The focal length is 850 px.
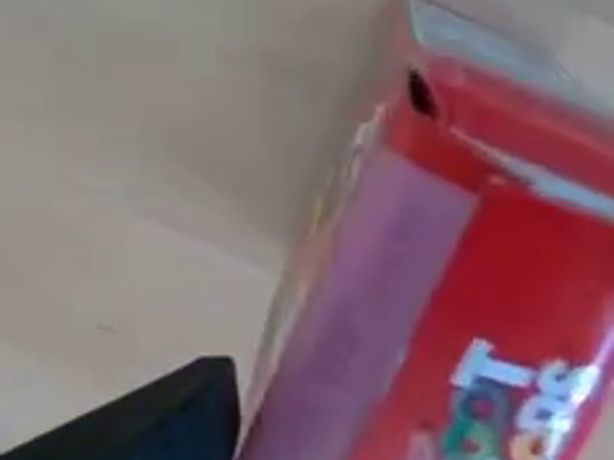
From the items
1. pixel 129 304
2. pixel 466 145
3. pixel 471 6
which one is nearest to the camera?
pixel 466 145

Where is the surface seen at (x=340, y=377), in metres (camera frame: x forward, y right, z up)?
(0.099, 0.004, -0.017)

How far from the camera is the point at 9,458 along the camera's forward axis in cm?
8.2

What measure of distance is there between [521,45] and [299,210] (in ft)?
0.230

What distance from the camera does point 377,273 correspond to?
0.095 metres

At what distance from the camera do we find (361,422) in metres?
0.100

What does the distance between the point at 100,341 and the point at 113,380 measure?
1.2 cm

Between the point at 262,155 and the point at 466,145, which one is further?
the point at 262,155

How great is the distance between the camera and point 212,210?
0.745 feet

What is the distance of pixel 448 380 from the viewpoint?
0.096m

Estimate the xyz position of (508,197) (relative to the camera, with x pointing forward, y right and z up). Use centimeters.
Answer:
(8.9, 2.2, 0.4)

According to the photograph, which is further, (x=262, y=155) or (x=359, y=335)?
(x=262, y=155)

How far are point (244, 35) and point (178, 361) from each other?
0.091 meters

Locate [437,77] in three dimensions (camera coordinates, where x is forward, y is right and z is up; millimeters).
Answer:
(94, 15, 17)

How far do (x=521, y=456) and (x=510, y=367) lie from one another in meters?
0.013

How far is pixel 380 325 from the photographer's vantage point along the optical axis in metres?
0.096

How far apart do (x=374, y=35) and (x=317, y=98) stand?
0.069 ft

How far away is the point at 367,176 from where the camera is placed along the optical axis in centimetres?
9.5

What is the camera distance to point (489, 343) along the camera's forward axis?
94mm

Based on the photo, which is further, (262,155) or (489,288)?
(262,155)

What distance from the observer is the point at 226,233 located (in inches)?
9.00

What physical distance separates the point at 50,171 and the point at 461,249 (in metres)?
0.160

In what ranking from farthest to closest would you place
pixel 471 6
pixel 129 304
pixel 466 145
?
1. pixel 129 304
2. pixel 471 6
3. pixel 466 145
